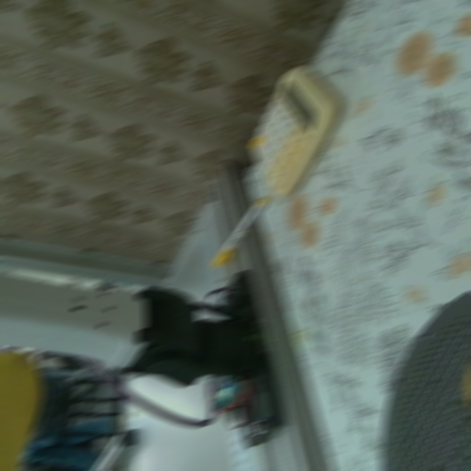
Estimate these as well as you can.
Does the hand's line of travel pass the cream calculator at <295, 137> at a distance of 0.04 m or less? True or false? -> false
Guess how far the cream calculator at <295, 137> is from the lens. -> 0.485 m
